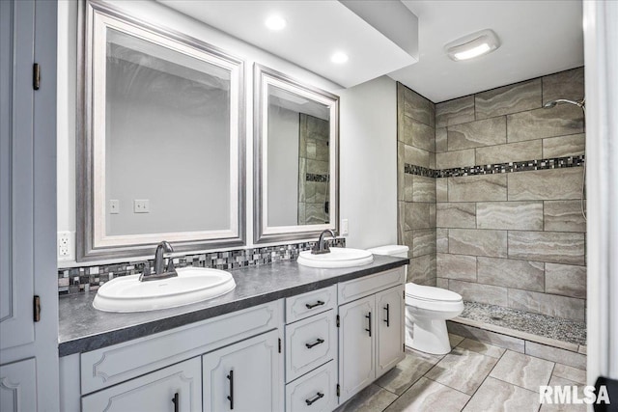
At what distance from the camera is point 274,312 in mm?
1410

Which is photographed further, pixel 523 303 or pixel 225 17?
pixel 523 303

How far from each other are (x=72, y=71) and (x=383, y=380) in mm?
2536

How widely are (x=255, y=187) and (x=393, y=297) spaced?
1.22 m

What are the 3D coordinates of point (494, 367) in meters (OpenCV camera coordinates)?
(1.43, 1.24, 2.35)

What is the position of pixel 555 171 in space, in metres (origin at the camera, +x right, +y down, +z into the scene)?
(2.43, -0.34, 3.01)

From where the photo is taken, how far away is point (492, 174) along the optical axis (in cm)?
338

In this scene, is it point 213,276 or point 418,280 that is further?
point 418,280

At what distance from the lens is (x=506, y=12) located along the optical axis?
2.07m

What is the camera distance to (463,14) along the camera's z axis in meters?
2.10

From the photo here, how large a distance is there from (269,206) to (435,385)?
66.1 inches

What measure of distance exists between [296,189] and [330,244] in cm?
56

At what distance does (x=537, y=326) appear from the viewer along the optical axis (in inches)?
111

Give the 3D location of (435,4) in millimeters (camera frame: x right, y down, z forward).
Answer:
(834, -1325, 2008)

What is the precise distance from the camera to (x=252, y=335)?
132 cm

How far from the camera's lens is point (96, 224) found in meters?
1.37

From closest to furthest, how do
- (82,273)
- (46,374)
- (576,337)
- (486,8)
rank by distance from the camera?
(46,374) < (82,273) < (486,8) < (576,337)

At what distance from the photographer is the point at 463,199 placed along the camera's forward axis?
3.60m

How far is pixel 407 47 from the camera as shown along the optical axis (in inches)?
79.3

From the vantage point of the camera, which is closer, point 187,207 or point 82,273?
point 82,273

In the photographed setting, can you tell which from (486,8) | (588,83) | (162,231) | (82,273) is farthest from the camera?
(486,8)

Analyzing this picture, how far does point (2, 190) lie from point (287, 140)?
161cm

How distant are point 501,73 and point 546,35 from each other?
26.7 inches
